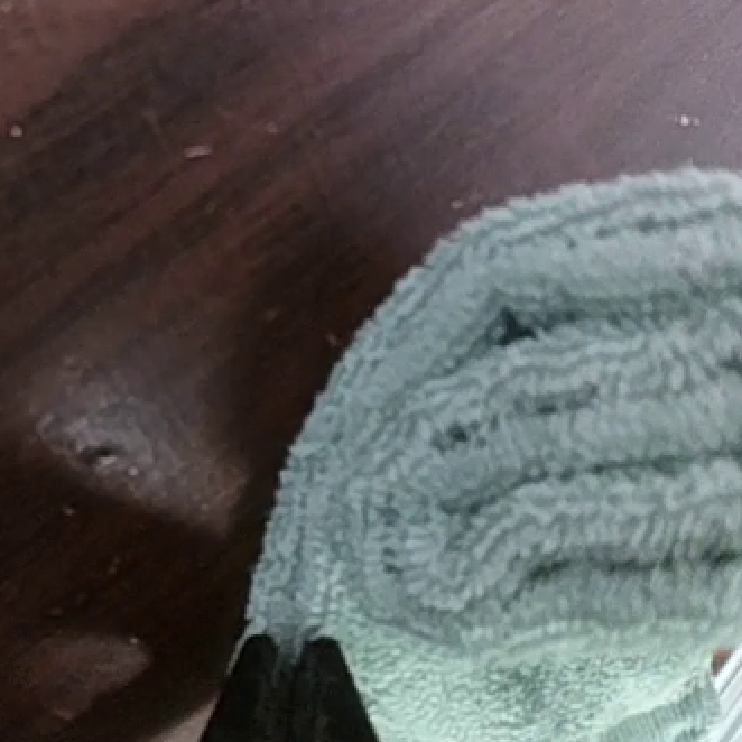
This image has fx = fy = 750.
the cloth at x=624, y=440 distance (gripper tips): 5.5 cm.
